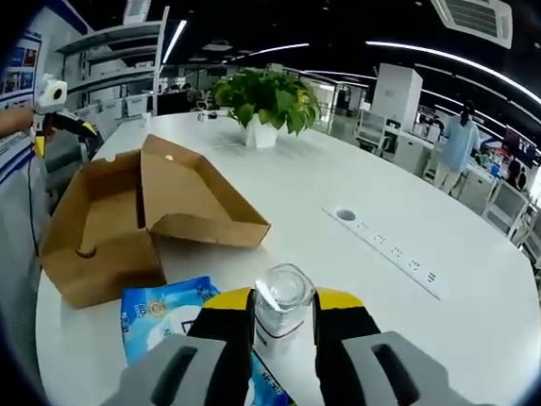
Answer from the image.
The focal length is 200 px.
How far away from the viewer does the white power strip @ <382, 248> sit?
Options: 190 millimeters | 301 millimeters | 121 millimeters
301 millimeters
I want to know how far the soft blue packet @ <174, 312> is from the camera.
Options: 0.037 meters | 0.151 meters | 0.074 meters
0.151 meters
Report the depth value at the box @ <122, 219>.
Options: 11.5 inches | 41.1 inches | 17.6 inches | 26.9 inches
11.5 inches
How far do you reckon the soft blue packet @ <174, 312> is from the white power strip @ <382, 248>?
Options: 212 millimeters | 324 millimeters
324 millimeters
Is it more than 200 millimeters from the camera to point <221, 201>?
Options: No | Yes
Yes
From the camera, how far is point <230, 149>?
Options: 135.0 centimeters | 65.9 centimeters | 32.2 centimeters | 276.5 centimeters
65.9 centimeters
